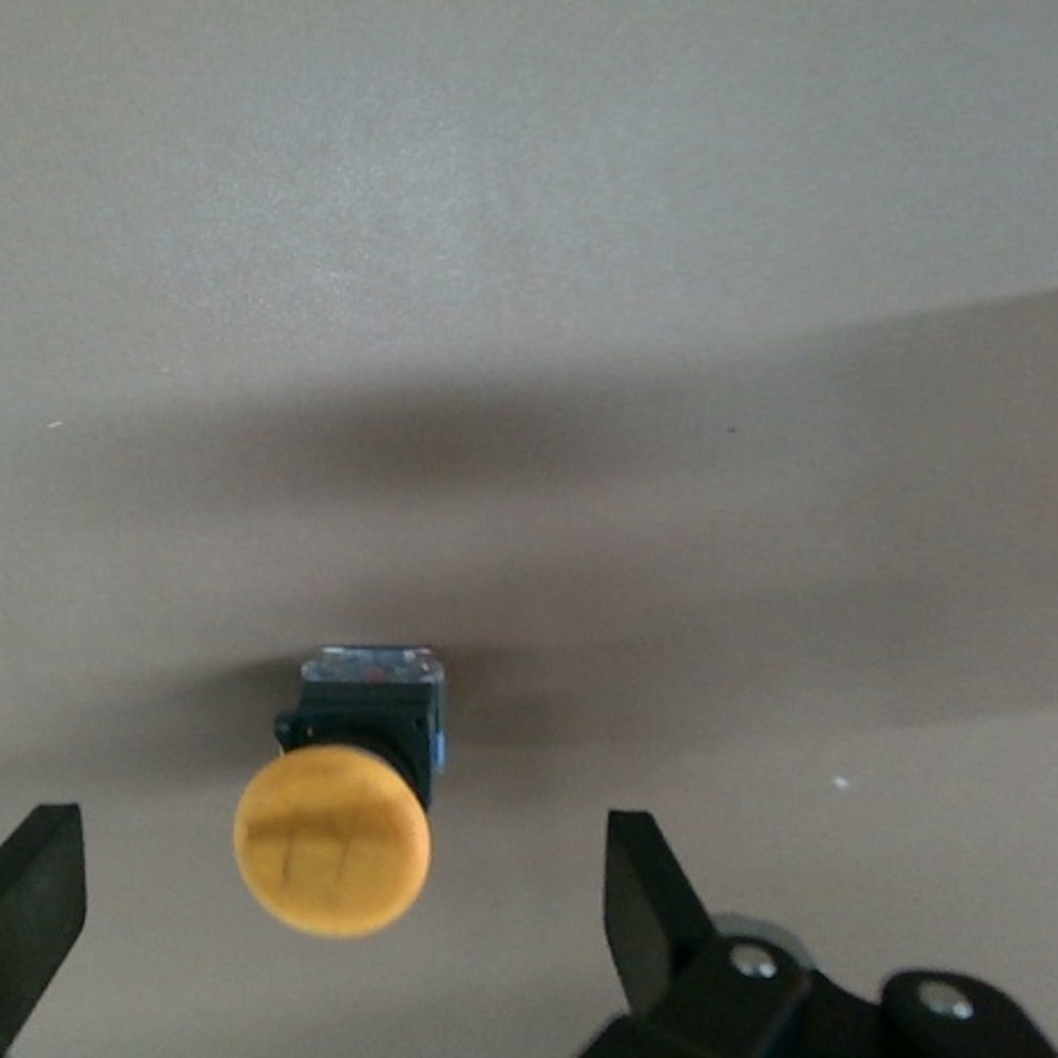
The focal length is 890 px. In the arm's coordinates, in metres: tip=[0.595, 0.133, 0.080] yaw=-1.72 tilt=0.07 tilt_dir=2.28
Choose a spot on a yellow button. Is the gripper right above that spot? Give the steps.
Yellow button: pixel (331, 838)
Where the gripper would land: (357, 814)
Offset right in the picture ~ -0.005 m
Offset up in the picture ~ -0.005 m
Picture right, in the arm's axes = (cos(yaw), sin(yaw)) = (cos(-1.72), sin(-1.72)) = (-0.149, -0.989)
Picture up, in the arm's axes = (-sin(yaw), cos(yaw)) = (0.989, -0.149)
Move = offset right * picture right + offset up * picture up = -0.005 * (-0.149, -0.989) + (-0.005) * (0.989, -0.149) = (-0.004, 0.006) m
Goal = tip + move = (0.595, 0.133) + (-0.004, 0.006) = (0.591, 0.139) m
Length of the move = sqrt((-0.004)**2 + 0.006**2) = 0.007 m
Lined up (within 0.02 m)? 0.007 < 0.02, so yes
